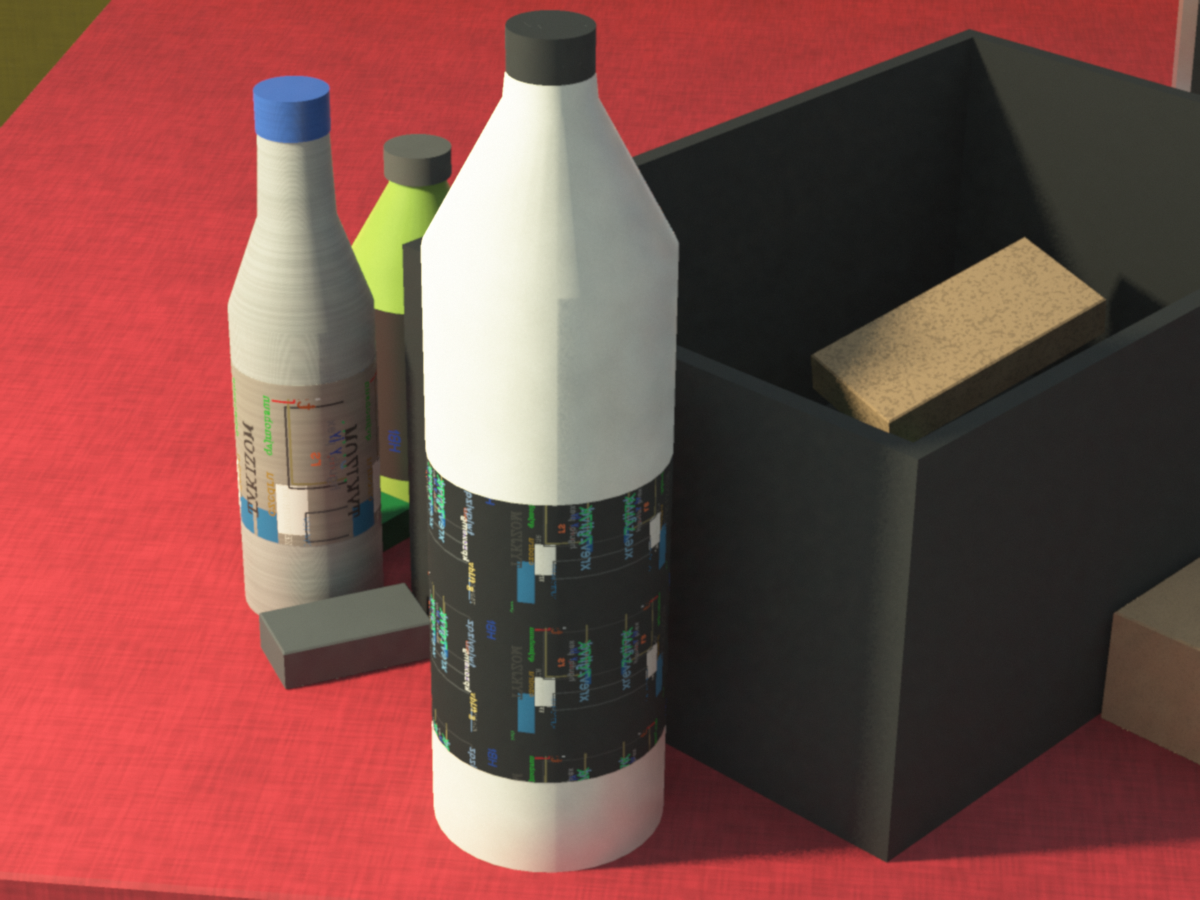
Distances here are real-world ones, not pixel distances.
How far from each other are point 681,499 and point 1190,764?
0.763 feet

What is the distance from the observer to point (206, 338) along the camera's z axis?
136.1cm

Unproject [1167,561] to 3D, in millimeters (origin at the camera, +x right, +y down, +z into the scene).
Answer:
(230, 45, 1058)

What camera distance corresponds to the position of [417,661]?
1.088 metres

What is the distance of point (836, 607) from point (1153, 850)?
158 mm

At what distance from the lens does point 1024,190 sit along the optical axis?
1290 millimetres

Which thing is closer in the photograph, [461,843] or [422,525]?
[461,843]

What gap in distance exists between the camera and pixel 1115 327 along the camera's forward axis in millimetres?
1279

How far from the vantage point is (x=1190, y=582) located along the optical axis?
3.452 ft

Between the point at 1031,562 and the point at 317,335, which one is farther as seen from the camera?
the point at 317,335

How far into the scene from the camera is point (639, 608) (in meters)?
0.925

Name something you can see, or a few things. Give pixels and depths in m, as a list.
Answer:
- bottle [303,370]: 1.054 m
- block [345,635]: 1.072 m

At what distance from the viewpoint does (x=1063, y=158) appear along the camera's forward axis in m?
1.267

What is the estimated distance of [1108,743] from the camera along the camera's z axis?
3.413ft

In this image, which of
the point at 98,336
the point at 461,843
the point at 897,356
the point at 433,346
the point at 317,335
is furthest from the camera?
the point at 98,336

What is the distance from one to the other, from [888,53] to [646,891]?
3.084 feet

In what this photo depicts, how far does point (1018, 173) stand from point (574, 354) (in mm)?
489

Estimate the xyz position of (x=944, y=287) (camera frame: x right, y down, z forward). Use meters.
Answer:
(0.160, -0.076, 1.213)
